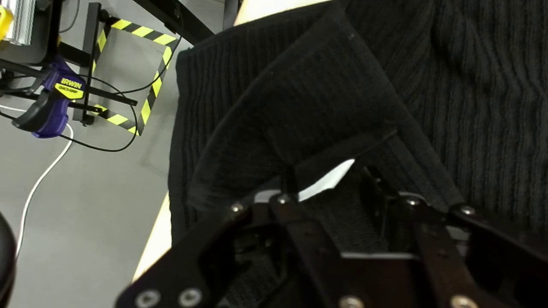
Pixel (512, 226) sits 11.2 cm from the camera.
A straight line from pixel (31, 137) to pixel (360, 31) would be 198.5 cm long.
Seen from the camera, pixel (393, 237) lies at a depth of 13.0 cm.
